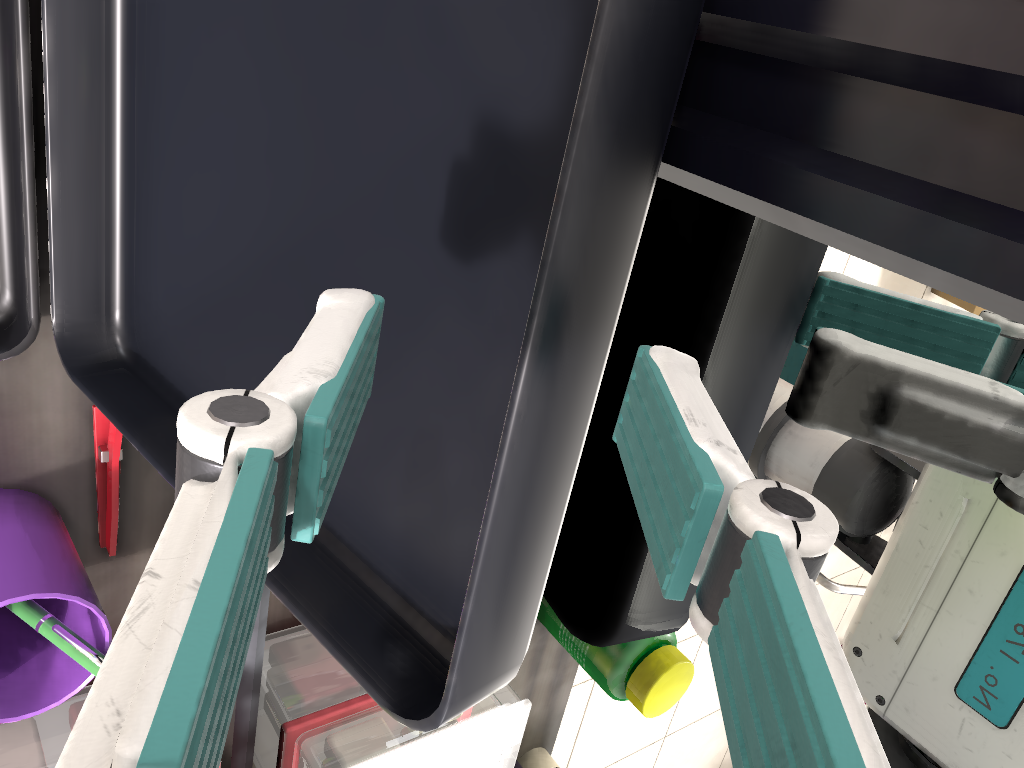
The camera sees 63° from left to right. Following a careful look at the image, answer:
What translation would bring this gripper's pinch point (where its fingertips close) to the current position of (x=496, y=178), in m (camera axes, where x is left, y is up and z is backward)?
(0.003, 0.061, -0.058)

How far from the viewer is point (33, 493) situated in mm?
481

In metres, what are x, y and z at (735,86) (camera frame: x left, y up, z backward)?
(-0.051, 0.068, -0.192)

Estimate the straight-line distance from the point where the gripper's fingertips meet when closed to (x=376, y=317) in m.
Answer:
0.032

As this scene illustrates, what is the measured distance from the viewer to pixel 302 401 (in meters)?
0.136

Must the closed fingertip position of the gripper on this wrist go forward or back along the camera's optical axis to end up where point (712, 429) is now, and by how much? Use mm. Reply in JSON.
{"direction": "back", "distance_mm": 20}

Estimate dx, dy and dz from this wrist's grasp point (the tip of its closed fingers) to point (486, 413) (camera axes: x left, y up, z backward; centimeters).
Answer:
(0.6, -0.4, -7.8)

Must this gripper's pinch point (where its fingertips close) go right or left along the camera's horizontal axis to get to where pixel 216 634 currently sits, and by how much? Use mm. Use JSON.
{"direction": "left", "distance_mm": 28}

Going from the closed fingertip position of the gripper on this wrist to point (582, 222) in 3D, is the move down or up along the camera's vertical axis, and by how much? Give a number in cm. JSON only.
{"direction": "up", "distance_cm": 3.9}

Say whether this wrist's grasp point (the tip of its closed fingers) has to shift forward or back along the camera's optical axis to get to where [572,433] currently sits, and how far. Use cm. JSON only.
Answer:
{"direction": "forward", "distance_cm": 4.6}

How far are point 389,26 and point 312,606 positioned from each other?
7.47 inches

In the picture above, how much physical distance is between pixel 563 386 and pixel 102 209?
0.950 ft

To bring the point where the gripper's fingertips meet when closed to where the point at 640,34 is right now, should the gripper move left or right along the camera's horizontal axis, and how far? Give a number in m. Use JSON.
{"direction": "right", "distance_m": 0.028}

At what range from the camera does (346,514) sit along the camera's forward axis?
31.3 cm

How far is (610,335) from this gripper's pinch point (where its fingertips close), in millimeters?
49

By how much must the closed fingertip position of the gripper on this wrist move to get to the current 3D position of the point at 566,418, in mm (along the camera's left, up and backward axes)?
(-16, -4, -41)

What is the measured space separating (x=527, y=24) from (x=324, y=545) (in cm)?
20.0

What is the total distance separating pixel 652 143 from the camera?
0.617 ft

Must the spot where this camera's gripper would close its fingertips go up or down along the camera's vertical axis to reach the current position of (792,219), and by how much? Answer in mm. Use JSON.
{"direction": "up", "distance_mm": 41}

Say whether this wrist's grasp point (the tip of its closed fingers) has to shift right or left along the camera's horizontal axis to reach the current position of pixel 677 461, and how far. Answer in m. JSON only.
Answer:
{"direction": "right", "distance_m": 0.031}
